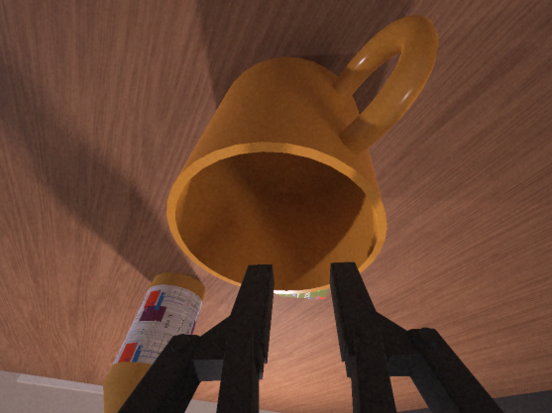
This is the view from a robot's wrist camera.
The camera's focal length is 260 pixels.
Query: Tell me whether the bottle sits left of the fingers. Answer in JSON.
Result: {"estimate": true}
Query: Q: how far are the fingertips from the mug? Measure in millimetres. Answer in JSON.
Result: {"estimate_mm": 97}
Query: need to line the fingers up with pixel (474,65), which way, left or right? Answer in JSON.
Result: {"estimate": "right"}
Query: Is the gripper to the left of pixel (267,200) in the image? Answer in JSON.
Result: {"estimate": false}
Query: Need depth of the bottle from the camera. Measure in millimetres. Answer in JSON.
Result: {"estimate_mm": 233}
